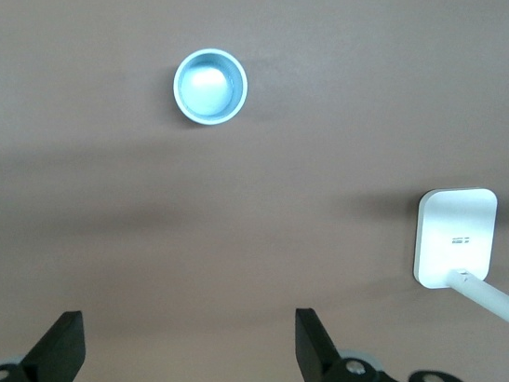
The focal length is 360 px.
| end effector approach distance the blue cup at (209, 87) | 14.9 inches |
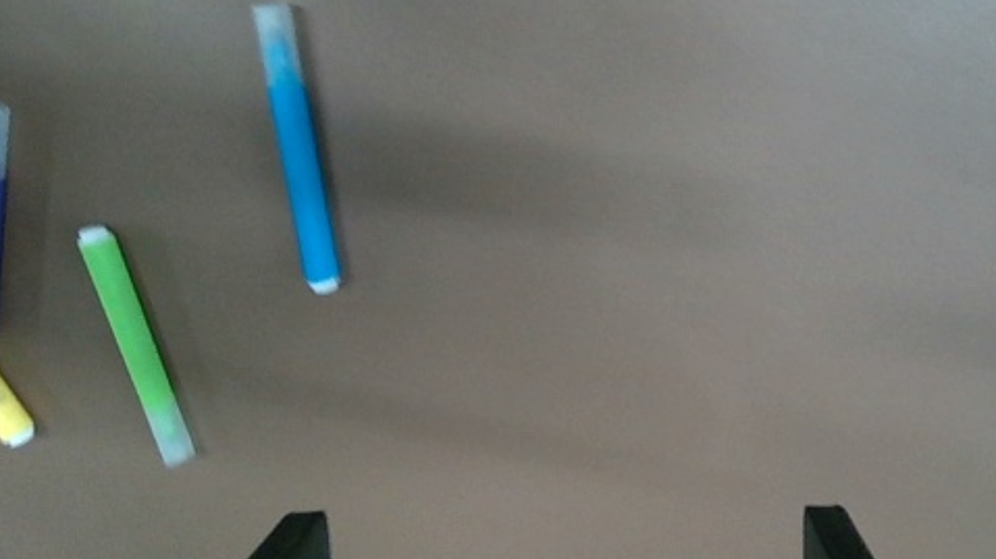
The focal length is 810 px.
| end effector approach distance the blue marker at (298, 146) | 7.9 inches |
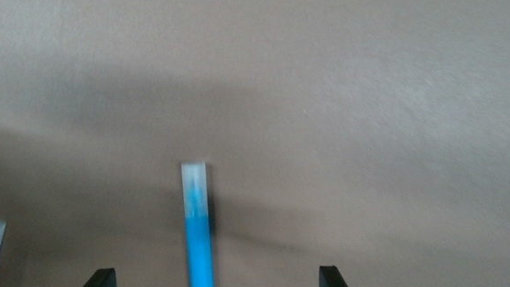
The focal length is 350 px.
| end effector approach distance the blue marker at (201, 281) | 2.1 inches |
